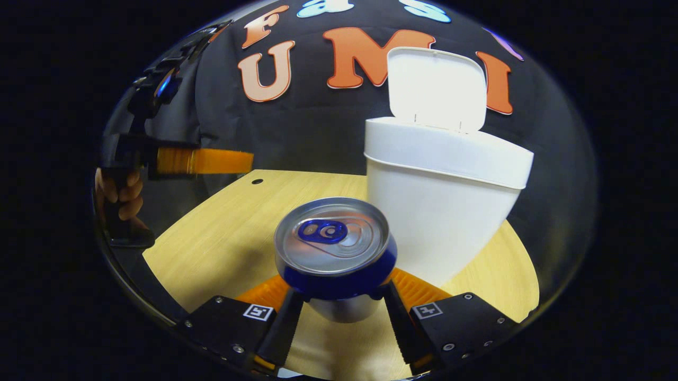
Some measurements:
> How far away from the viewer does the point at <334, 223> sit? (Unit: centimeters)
About 9.2 cm.
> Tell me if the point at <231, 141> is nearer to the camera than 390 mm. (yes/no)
No.
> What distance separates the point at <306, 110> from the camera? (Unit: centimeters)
About 54.3 cm.
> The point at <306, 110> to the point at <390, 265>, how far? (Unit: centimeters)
About 62.6 cm.
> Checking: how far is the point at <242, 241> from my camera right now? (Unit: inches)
About 14.4 in.
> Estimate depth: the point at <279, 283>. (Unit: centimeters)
About 10.3 cm.
